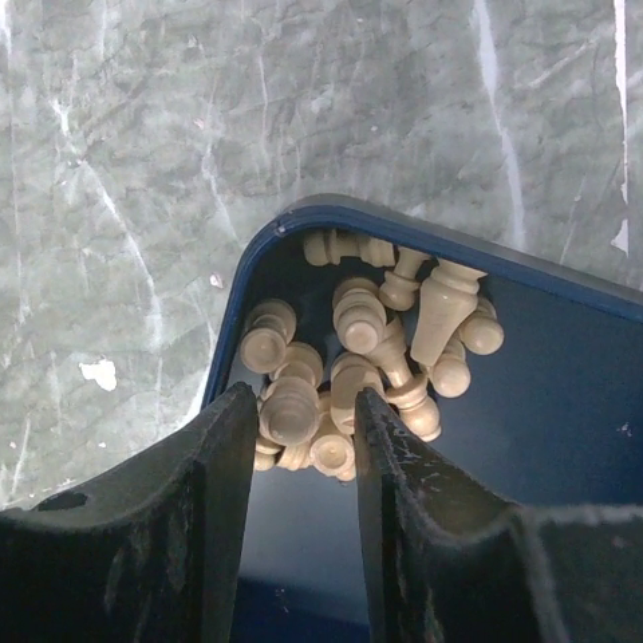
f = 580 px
Operator: Estimate the distance from the camera to the dark blue tray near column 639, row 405. Reply in plain English.
Robot: Estimated at 19.8 centimeters.
Operator: What forward advance puts the fingertips level with the pale tan round-headed pawn near column 359, row 311? Reply in plain English.
Robot: 2.0 centimeters or so.
Operator: How far must the arm move sideways so the gripper is aligned with the dark blue tray? Reply in plain English.
Robot: Around 11.3 centimeters right.
Operator: Tell me whether the jaws would still fall short of the pale piece already near column 272, row 320 once pushed 2.1 centimeters along their axis.
Robot: yes
